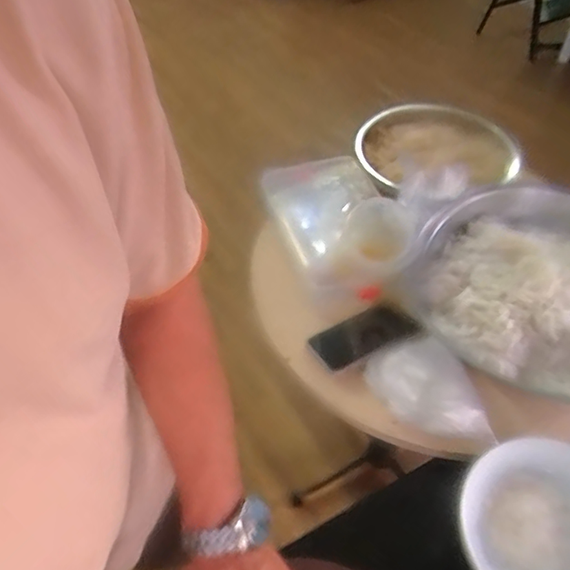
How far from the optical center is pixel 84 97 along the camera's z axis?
0.708 ft

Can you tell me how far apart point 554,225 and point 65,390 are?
2.184ft

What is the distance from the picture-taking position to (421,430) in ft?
1.95

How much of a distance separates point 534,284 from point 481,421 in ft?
0.60

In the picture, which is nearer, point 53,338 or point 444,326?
point 53,338

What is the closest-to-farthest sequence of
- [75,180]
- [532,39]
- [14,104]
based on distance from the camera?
[14,104] < [75,180] < [532,39]

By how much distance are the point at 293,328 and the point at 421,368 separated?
0.607 feet

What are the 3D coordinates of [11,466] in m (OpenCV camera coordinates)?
(-0.134, 0.089, 0.249)

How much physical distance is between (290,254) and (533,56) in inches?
72.42

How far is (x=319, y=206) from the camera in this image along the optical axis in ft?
2.35

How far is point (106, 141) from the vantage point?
0.761ft

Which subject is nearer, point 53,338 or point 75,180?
point 75,180

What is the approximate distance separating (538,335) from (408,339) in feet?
0.47

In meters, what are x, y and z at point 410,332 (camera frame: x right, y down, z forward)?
(0.141, 0.053, 0.570)

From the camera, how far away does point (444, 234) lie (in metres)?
0.78

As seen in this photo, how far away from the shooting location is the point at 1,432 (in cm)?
23.7

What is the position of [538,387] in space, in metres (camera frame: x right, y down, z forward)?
(0.263, 0.106, 0.525)

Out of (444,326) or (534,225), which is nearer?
(444,326)

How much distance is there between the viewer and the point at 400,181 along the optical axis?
30.20 inches

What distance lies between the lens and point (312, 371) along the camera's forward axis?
0.68 meters

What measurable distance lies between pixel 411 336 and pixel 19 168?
1.504 feet

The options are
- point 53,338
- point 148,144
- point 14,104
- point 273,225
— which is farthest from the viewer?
point 273,225

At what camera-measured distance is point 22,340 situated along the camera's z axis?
228 millimetres
